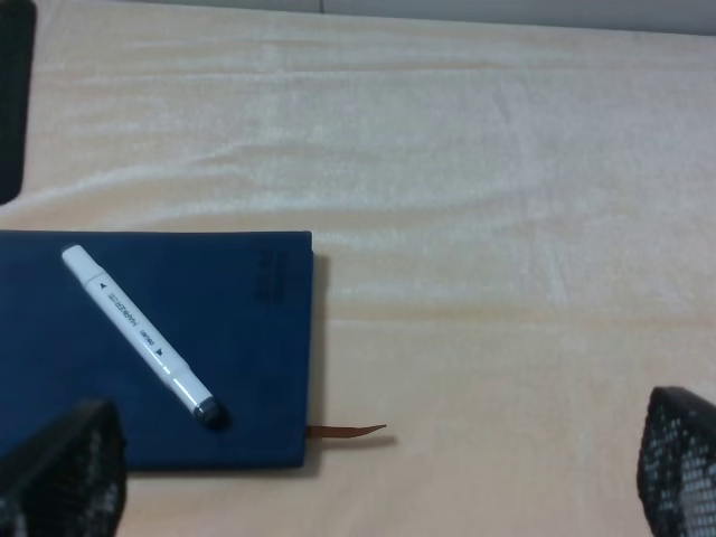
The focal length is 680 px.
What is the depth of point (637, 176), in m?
0.51
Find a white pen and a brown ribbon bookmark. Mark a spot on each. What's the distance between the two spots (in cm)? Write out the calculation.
White pen: at (125, 316), depth ≈ 38.9 cm
Brown ribbon bookmark: at (314, 431), depth ≈ 37.2 cm
Gap across the image ≈ 12.5 cm
Depth gap = 38.9 − 37.2 = 1.7 cm
Total distance = √(gap across the image² + depth gap²) = √(12.5² + 1.7²) = 12.6 cm
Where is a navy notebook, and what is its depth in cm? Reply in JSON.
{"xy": [227, 295], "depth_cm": 41.6}
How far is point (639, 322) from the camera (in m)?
0.43
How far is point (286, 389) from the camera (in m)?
0.38
